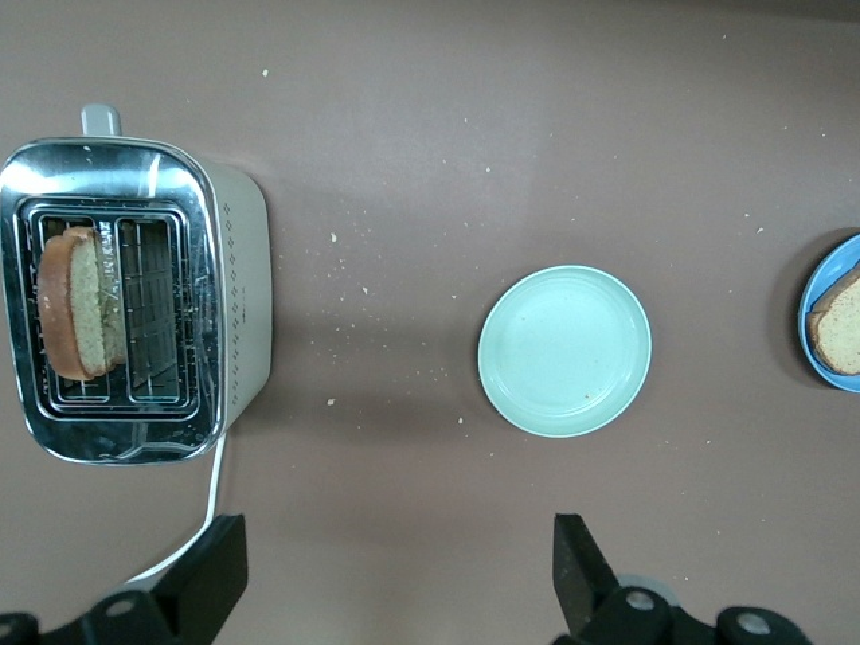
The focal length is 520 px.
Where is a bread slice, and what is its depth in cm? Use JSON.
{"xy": [78, 312], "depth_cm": 34.4}
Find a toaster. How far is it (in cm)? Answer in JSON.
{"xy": [178, 218], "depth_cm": 37.4}
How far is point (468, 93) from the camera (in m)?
0.545
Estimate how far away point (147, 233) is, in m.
0.388
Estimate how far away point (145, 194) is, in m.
0.368
